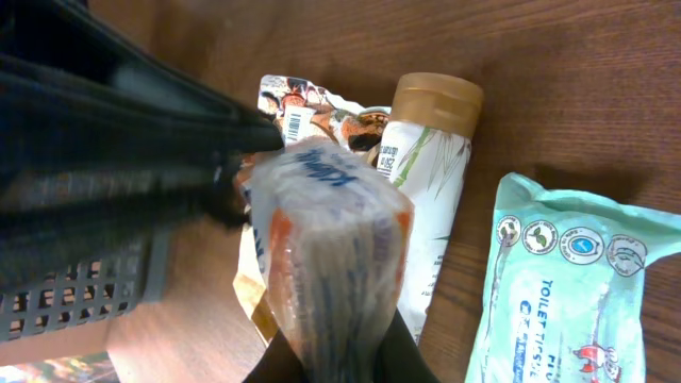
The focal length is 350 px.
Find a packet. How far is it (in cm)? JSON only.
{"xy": [578, 243], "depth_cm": 12.9}
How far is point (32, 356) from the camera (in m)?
0.65
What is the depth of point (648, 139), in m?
0.15
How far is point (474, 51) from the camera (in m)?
0.21
